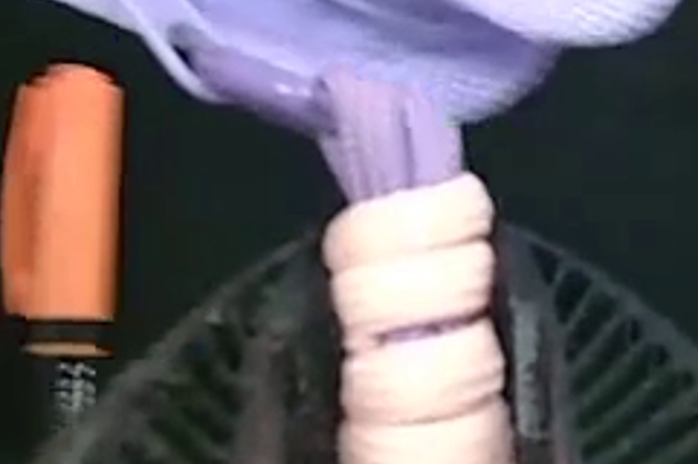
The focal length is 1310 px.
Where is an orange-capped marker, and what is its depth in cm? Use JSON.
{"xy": [62, 169], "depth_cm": 21.0}
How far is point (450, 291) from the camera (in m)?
0.12
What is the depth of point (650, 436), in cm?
10.4
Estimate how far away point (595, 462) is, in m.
0.10
